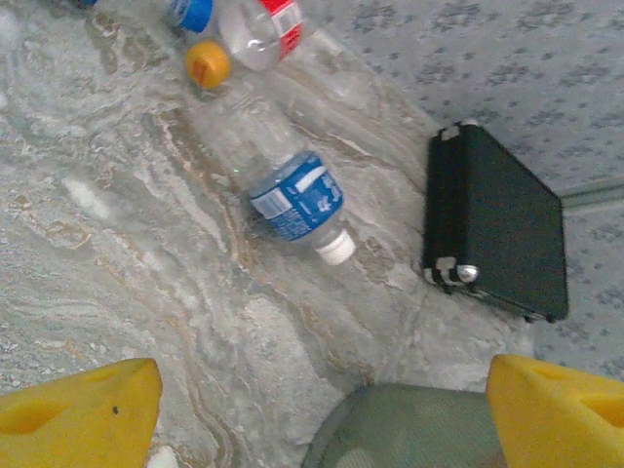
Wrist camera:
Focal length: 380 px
In the camera's view, which way, left or right, should the red-labelled bottle at pixel x=258, y=28 be pushed to move it away from the gripper? Answer in JSON. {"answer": "left"}
Fill the blank with right or left so the sentence is correct for the camera view: 'The gripper is not to the ___ of the orange cap at pixel x=209, y=64.'
Answer in JSON. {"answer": "left"}
